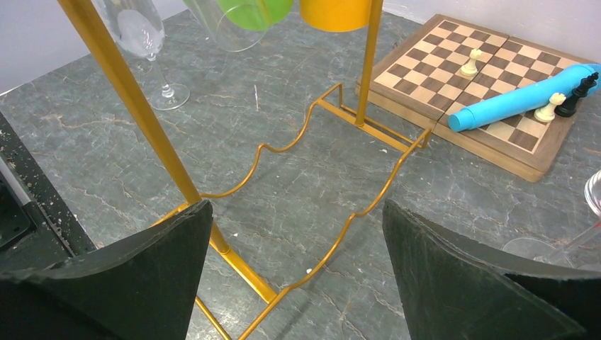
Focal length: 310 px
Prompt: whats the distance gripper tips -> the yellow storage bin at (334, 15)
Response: about 22.0 cm

